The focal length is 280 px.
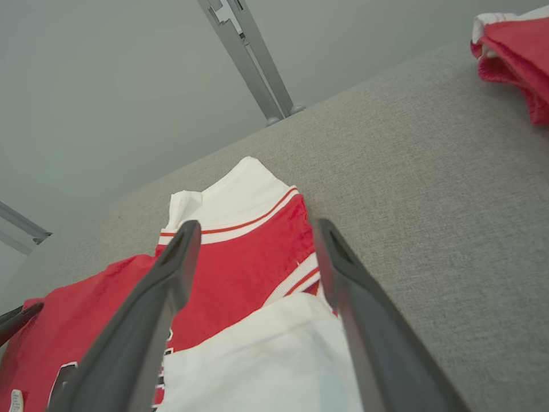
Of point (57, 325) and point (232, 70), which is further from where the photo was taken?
point (232, 70)

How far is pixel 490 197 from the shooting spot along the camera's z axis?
187 millimetres

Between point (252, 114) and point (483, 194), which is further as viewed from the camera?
point (252, 114)

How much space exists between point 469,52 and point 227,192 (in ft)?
0.948

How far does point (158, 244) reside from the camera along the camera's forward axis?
30.3 cm

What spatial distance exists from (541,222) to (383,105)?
0.182 metres

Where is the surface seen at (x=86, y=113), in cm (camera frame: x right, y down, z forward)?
(-48.1, -23.7, 67.4)

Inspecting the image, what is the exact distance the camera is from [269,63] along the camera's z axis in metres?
0.611

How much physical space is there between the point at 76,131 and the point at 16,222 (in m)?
0.512

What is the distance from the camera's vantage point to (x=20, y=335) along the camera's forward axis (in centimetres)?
33.8

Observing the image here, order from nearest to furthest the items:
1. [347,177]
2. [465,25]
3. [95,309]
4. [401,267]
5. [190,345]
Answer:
[401,267], [190,345], [347,177], [95,309], [465,25]

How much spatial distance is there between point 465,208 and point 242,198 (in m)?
0.185

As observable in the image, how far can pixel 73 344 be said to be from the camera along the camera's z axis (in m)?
0.270

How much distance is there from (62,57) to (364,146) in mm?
695

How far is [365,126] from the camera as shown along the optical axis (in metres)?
0.288

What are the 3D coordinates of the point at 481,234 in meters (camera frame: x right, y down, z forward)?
(0.121, 0.017, 0.176)

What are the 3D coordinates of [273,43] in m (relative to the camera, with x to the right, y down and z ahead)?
(-0.003, -0.336, 0.583)

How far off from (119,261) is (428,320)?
29.9cm

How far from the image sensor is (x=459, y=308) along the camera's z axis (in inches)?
6.20

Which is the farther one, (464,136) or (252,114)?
(252,114)

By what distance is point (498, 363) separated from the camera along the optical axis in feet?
0.453

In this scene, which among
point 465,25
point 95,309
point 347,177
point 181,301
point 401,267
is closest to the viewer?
point 181,301

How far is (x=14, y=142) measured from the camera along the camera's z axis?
0.718 m
